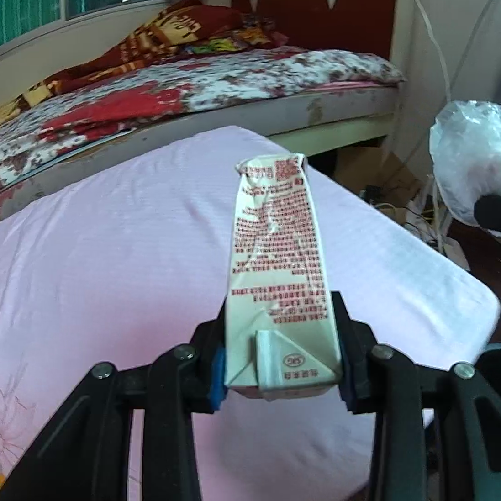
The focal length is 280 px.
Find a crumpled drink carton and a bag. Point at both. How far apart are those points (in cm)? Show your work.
Crumpled drink carton: pixel (279, 264), depth: about 10.0 cm
Bag: pixel (489, 172), depth: about 11.0 cm
Gap in the image plane: about 11.2 cm
Depth gap = 11.0 - 10.0 = 1.0 cm
Distance = sqrt(gap in the image plane^2 + depth gap^2) = sqrt(11.2^2 + 1.0^2) = 11.2 cm
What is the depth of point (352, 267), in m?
0.259
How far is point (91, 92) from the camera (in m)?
0.660
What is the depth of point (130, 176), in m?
0.396
